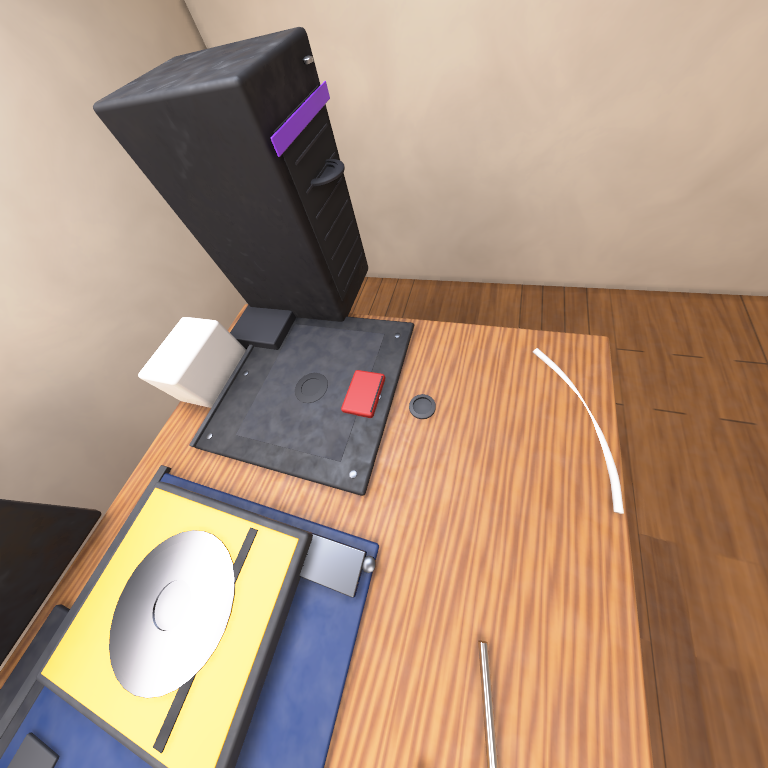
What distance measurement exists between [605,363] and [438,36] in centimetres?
131.5

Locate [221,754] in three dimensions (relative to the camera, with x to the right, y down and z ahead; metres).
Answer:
(-0.256, 0.583, 0.443)

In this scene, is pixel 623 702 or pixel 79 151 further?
pixel 79 151

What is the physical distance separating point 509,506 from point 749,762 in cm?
114.9

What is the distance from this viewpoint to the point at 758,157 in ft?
3.529

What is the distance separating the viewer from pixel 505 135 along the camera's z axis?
1.220m

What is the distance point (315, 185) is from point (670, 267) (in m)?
1.892

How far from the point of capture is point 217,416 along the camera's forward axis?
0.818m

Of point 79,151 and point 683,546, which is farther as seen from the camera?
point 683,546

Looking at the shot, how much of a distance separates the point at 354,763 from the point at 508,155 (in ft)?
6.358

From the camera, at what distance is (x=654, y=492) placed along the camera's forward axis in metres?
1.154

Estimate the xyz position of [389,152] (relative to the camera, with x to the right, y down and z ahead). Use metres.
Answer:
(0.027, -1.144, 1.393)

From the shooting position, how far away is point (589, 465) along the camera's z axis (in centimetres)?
60.3

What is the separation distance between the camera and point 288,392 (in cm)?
81.4

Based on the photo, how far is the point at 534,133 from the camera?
46.81 inches

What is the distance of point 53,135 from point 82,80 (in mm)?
221

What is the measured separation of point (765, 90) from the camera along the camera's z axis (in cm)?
94.2

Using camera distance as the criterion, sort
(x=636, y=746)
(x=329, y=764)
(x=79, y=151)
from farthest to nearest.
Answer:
(x=79, y=151) → (x=329, y=764) → (x=636, y=746)

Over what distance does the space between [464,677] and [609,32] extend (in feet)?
5.970

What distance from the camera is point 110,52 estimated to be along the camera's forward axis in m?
0.958

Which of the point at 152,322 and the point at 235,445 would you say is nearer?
the point at 235,445

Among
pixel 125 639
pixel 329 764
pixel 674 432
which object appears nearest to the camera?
pixel 329 764

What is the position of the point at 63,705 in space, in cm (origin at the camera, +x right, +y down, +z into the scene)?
(-62.2, 62.4, 54.6)
